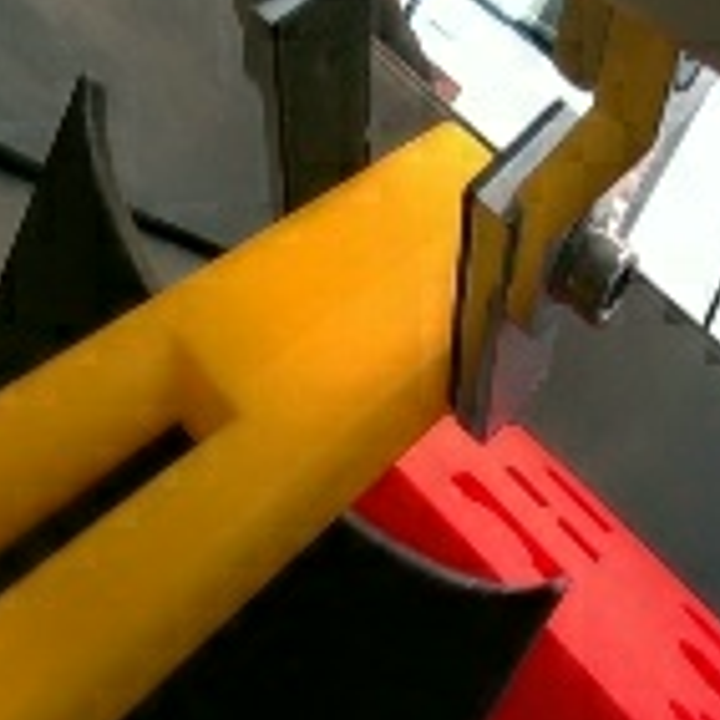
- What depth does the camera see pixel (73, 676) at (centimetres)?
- 9.1 centimetres, roughly.
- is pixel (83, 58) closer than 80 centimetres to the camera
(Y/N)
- Y
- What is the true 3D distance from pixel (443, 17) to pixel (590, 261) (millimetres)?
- Best guess: 2643 millimetres.
